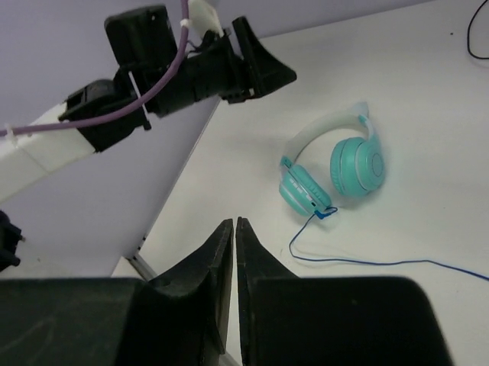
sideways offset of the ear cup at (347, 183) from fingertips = 14.1 centimetres to the right
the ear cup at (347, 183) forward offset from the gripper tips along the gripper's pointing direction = 18.0 centimetres
